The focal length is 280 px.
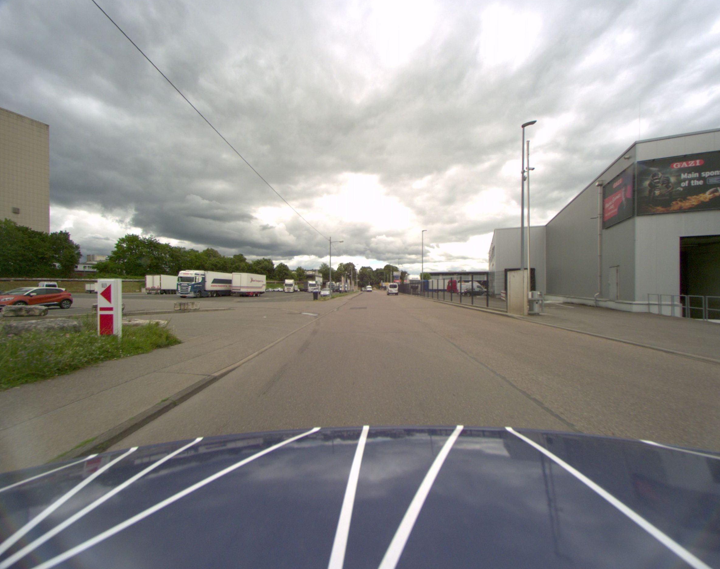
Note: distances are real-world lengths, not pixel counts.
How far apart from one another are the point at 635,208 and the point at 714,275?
26.2 feet

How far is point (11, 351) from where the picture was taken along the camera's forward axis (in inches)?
163

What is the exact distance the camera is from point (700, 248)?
1789 cm

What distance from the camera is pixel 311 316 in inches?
651

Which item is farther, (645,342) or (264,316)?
(264,316)

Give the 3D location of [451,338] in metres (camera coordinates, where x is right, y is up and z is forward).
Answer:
(2.89, -1.70, 8.67)

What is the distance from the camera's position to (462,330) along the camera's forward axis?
9.93 meters

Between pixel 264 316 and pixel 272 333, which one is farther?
pixel 264 316

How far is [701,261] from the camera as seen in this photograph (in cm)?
1782

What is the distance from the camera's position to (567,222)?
27385 mm

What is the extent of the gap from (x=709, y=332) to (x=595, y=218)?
1358 cm

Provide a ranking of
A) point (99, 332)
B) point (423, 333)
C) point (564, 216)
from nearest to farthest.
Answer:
point (99, 332)
point (423, 333)
point (564, 216)

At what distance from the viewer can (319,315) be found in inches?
686

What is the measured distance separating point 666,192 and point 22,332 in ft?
83.7

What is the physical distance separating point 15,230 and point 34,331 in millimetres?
90382

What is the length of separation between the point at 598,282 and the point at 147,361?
85.0 ft

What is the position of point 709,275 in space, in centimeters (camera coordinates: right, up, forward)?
(2230, 53, 1712)

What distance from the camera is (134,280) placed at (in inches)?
3166

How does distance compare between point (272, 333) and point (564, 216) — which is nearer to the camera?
point (272, 333)

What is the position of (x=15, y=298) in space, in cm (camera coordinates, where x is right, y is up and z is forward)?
(-2140, -89, 1783)

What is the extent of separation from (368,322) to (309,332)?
341cm

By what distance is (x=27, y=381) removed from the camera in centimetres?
408

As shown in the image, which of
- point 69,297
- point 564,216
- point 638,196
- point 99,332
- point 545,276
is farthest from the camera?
point 545,276
